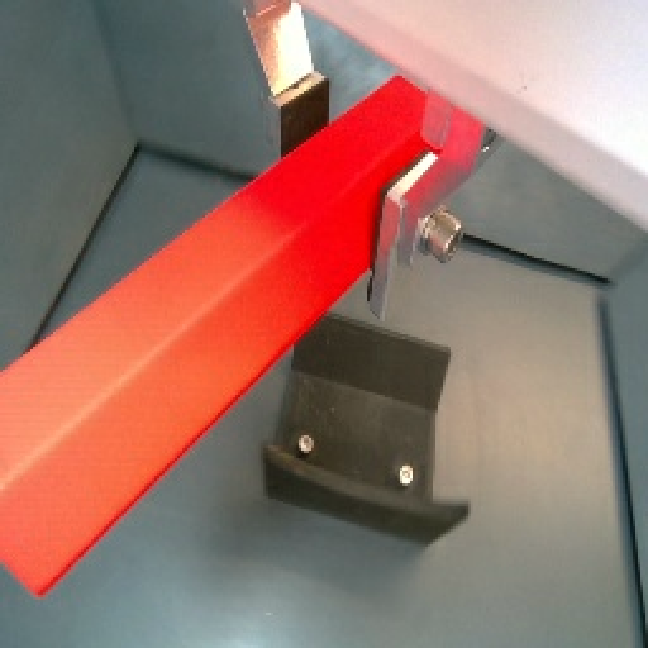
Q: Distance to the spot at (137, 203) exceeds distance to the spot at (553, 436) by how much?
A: 6.3cm.
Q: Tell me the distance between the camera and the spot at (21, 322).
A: 30.7cm.
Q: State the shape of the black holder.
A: A U-shaped channel.
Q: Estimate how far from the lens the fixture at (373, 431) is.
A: 30.4cm.
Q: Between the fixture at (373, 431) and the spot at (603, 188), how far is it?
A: 25.5cm.
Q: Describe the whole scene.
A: A long red piece angles across the view from the left, next to a metal bracket with a bolt. Below it, a black holder with two screws sits on the floor of a grey-blue enclosure. A pale surface cuts across the upper right corner.
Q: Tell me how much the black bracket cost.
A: Can't tell from the photo.
